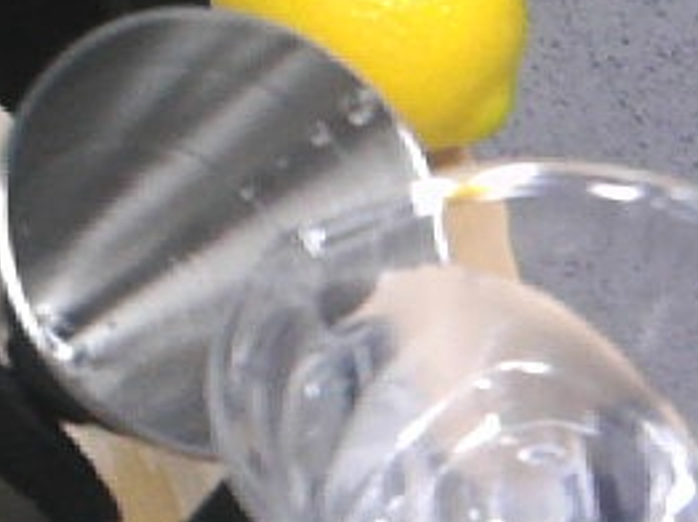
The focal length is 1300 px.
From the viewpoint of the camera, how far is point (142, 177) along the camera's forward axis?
132mm

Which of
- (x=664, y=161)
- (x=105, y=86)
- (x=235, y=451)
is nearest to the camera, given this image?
(x=235, y=451)

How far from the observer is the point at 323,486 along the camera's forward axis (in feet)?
0.353

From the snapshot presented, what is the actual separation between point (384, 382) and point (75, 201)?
3.5cm

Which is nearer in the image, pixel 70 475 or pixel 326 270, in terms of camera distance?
pixel 326 270

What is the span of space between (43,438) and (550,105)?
0.874 ft

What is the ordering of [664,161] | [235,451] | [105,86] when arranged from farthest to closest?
[664,161] > [105,86] > [235,451]

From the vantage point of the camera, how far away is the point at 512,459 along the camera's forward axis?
0.109 m

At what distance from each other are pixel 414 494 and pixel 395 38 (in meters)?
0.170

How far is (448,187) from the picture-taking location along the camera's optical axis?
108 millimetres

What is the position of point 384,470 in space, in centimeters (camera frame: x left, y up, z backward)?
(-0.3, -1.7, -10.9)

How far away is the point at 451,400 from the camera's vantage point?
11.0 centimetres

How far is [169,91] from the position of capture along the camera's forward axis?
0.130 m

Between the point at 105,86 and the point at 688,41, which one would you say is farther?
the point at 688,41

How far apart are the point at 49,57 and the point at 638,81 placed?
0.269 metres

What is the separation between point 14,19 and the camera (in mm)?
160

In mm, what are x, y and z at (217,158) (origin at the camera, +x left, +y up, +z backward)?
(13, 11, -137)

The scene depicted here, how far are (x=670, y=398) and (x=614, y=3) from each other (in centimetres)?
31.0

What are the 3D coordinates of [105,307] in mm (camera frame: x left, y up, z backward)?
(23, -4, -129)

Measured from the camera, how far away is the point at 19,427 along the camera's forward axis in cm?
13.4

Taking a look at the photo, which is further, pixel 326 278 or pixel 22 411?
pixel 22 411

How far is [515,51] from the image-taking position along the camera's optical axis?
0.283m
